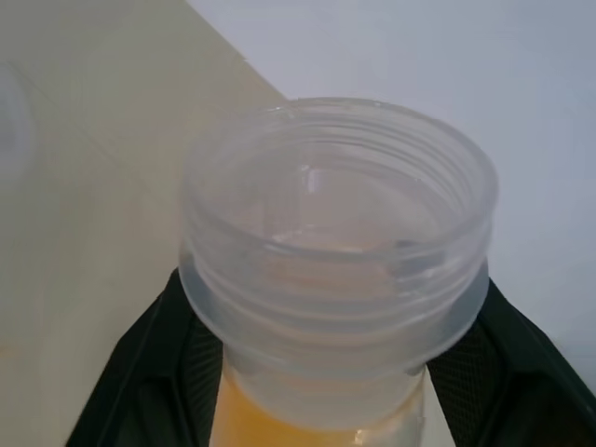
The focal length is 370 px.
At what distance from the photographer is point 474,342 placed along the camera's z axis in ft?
0.21

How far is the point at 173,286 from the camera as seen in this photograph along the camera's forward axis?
2.89 inches

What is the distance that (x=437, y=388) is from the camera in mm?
76

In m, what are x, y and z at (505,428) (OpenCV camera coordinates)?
(0.036, 0.035, 0.062)

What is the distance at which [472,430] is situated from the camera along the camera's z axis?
0.07 m

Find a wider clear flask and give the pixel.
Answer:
(335, 234)

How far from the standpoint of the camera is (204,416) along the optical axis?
0.07m

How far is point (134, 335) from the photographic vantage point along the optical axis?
2.80 inches

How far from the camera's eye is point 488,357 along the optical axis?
0.06m

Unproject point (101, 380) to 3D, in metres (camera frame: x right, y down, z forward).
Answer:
(-0.034, 0.028, 0.065)

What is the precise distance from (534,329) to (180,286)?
2.64 inches

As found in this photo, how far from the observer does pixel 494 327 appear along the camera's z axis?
0.208 feet
